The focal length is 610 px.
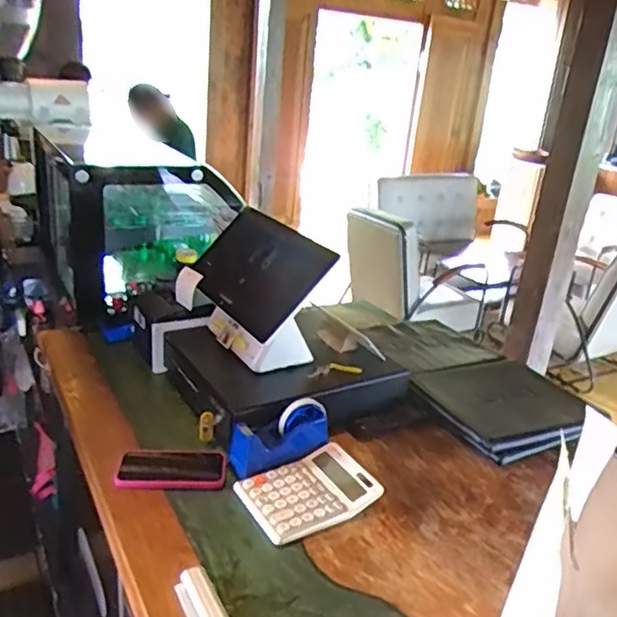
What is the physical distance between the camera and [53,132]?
2586mm

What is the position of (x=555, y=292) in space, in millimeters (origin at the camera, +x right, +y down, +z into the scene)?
(884, -59, 2165)

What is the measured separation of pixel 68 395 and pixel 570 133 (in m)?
1.828

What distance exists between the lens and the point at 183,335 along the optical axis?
1.233 m

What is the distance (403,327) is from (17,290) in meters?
1.875

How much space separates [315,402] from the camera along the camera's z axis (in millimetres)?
1003

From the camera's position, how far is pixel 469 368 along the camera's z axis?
129.0cm

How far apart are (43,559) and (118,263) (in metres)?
0.959

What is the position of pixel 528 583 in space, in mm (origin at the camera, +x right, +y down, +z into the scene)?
(229, 286, 630)

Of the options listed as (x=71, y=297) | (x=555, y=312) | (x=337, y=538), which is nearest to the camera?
(x=337, y=538)

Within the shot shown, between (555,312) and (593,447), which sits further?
(555,312)

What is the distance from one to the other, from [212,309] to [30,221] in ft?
4.998

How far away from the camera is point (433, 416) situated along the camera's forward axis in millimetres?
1115

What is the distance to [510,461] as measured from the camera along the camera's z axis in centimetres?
103.5

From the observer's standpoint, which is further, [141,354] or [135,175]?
[135,175]

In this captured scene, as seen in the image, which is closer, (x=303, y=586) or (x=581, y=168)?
(x=303, y=586)

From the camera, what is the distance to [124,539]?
80.4 cm

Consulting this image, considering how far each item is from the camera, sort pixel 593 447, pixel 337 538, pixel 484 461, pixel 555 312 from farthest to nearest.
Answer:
pixel 555 312 → pixel 484 461 → pixel 337 538 → pixel 593 447

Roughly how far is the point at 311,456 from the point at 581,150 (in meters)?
1.589

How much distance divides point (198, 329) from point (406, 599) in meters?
0.679

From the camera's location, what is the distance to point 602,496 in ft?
2.167

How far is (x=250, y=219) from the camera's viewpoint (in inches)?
46.15

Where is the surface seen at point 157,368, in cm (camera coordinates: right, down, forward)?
(-31.2, 12.3, 125.3)
